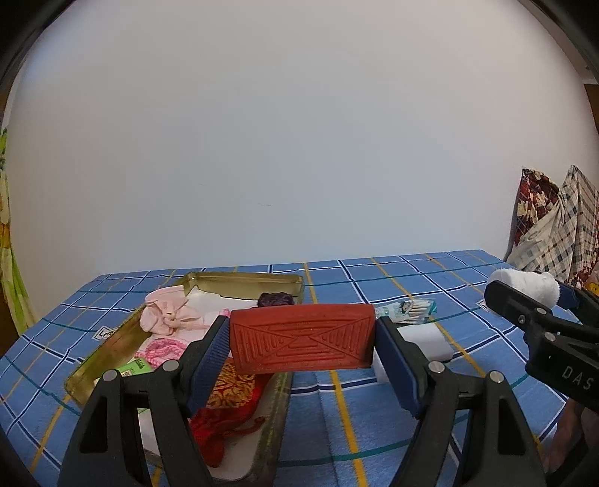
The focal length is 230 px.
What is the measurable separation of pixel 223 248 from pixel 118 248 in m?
0.322

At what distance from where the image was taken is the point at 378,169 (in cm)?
46.3

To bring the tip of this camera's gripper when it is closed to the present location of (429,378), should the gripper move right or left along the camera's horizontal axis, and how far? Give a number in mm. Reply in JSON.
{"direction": "right", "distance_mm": 45}

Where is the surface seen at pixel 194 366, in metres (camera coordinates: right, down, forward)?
(-0.038, 0.040, 0.069)

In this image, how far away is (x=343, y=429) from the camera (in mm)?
146

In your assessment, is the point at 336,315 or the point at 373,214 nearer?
the point at 336,315

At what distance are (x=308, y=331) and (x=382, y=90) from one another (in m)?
0.535

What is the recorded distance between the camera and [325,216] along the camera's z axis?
0.496 meters

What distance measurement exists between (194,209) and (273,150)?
0.718 feet

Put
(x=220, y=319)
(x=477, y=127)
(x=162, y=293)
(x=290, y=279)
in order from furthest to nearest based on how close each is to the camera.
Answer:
(x=477, y=127)
(x=290, y=279)
(x=162, y=293)
(x=220, y=319)

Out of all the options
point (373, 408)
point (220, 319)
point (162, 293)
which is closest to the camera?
point (220, 319)

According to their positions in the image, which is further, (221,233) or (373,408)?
(221,233)

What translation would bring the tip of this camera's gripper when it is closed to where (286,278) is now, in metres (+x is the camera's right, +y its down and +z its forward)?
(-0.021, 0.000, 0.206)

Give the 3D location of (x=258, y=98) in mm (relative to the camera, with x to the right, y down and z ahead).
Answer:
(-92, -334, 402)

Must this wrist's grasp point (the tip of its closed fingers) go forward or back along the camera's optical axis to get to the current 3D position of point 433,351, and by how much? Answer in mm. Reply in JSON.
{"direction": "forward", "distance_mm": 58}

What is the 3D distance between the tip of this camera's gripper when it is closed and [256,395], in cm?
8.8

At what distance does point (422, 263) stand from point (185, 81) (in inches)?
27.63

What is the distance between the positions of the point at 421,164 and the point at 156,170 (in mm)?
625

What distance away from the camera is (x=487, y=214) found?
0.504m

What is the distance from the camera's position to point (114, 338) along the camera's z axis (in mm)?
178

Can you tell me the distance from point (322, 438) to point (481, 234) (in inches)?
26.76

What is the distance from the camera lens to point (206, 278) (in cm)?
35.8

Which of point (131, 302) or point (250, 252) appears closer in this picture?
point (131, 302)

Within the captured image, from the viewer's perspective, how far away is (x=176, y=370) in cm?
6.5

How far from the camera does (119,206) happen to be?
0.448m

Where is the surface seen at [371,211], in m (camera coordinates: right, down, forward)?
(0.160, -0.099, 0.496)

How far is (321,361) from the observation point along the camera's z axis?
3.95 inches
